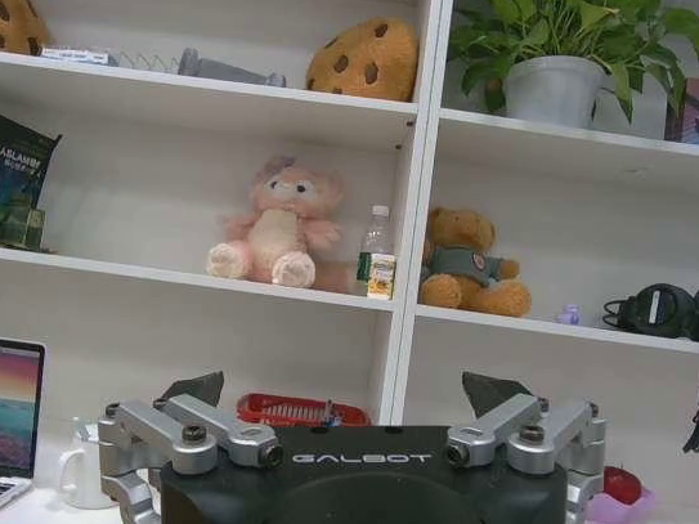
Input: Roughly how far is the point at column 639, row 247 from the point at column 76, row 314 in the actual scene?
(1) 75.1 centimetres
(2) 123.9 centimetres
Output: (2)
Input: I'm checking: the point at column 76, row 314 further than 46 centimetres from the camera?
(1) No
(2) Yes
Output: (2)
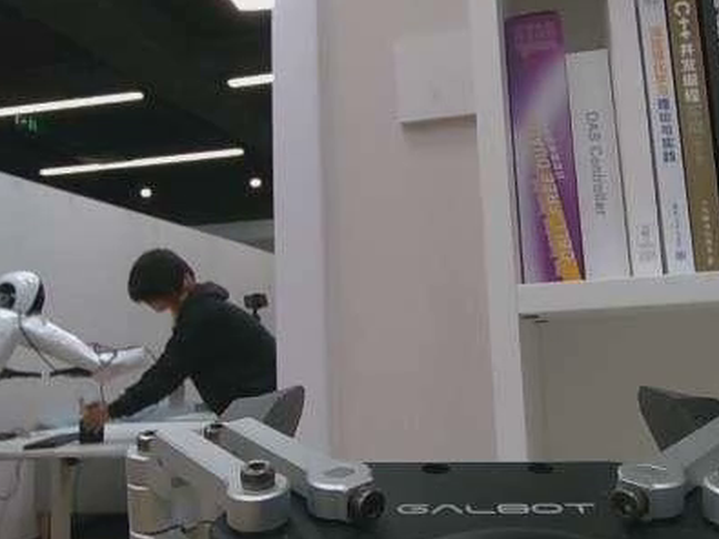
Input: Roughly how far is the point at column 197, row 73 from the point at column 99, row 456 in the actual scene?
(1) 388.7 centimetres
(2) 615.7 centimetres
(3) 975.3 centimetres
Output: (1)
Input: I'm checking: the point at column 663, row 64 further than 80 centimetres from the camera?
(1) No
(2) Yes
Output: (1)
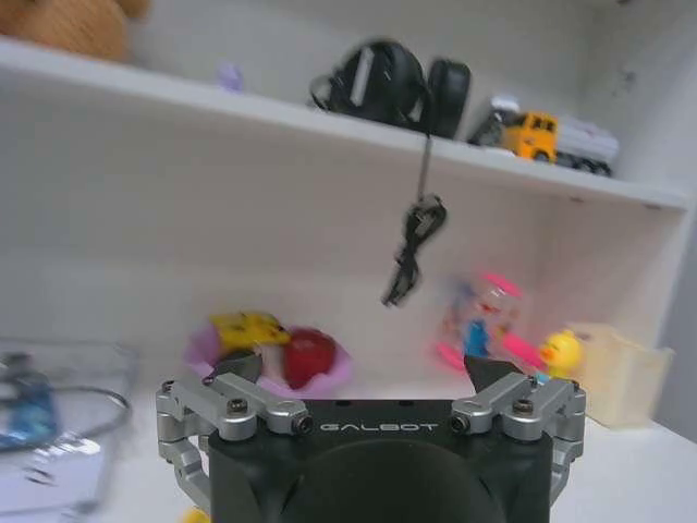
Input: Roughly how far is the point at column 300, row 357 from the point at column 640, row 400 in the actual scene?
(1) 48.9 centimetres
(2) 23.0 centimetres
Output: (1)
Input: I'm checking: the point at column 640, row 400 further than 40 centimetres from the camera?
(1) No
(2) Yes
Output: (2)
